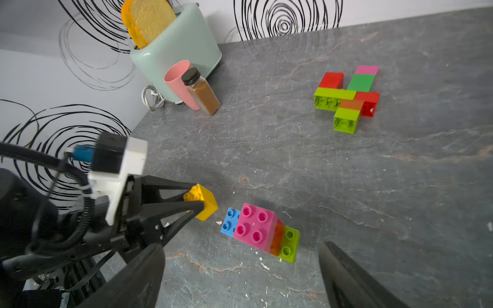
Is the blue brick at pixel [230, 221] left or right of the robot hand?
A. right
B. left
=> B. left
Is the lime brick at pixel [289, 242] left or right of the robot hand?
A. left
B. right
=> B. right
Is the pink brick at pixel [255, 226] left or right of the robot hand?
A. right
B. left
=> A. right
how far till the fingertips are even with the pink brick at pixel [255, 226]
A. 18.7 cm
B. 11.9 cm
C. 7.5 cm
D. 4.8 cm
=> D. 4.8 cm
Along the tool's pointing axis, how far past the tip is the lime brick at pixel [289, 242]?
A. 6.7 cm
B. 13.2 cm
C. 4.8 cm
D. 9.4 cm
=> A. 6.7 cm
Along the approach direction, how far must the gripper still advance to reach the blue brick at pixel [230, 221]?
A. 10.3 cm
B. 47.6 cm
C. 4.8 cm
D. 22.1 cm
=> A. 10.3 cm
